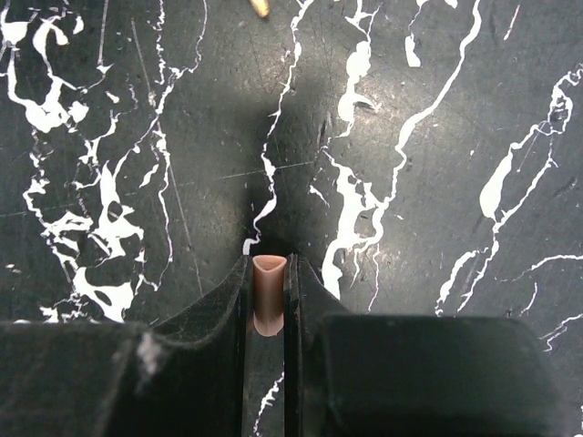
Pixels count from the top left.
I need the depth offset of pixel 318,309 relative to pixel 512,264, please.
-68 mm

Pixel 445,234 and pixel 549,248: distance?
46 mm

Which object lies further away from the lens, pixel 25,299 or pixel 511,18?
Pixel 25,299

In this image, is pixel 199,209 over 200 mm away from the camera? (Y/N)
N

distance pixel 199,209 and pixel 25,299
96 mm

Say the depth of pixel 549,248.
153 mm

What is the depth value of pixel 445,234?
152 mm

